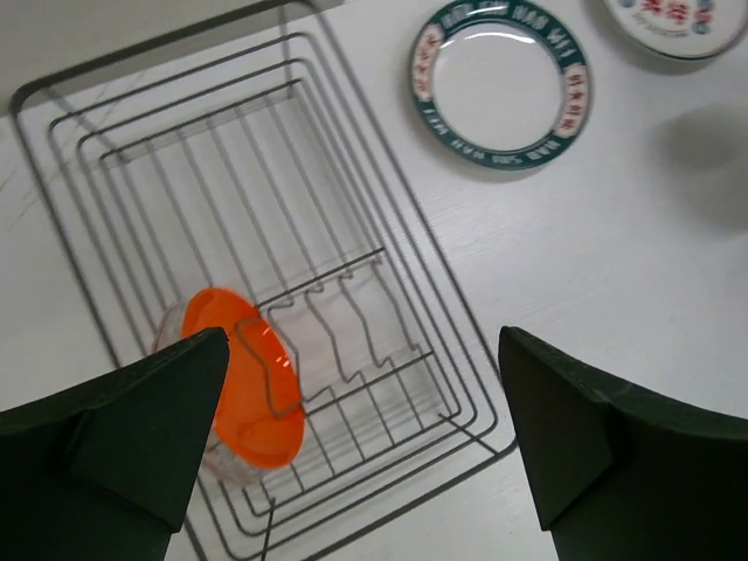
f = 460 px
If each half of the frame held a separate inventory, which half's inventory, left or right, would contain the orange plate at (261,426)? left
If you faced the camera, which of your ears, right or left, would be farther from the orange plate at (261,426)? left
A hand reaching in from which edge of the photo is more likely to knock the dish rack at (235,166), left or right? left
